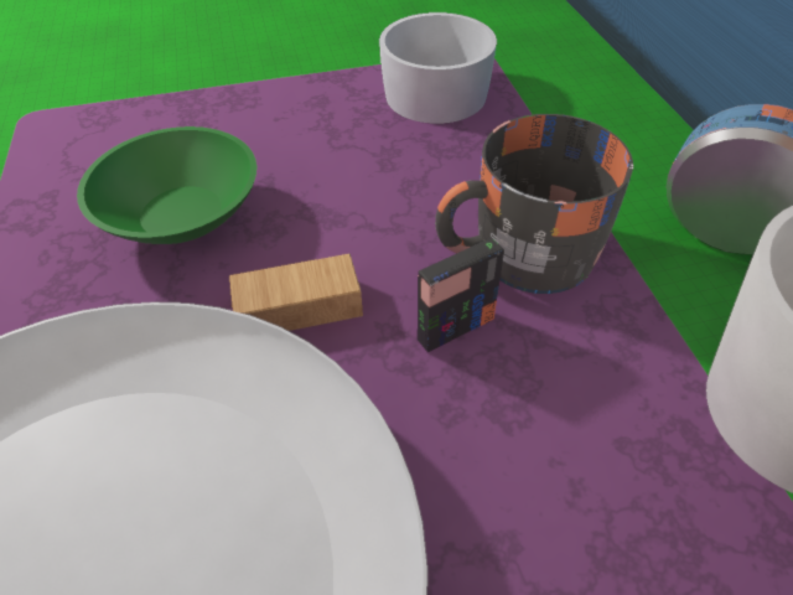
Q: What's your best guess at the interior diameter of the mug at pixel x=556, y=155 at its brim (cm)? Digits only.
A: 8
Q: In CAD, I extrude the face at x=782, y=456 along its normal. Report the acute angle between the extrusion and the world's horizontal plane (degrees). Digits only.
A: 7
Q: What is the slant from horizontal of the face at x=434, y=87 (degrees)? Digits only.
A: 87
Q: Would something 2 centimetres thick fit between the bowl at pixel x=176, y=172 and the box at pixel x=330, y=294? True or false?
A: True
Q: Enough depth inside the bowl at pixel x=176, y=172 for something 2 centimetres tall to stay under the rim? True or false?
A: True
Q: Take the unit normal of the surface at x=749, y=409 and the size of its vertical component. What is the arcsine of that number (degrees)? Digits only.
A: 7
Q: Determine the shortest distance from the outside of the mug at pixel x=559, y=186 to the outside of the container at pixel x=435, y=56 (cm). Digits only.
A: 11
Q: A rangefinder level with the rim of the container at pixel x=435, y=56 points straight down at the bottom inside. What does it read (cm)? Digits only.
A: 4
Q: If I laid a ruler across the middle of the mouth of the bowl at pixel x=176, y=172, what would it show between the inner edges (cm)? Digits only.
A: 10
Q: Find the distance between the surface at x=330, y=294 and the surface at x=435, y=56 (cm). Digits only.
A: 28
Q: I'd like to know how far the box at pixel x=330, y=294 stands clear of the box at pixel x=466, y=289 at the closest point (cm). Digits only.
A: 4
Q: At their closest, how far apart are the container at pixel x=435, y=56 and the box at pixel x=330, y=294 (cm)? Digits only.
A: 17
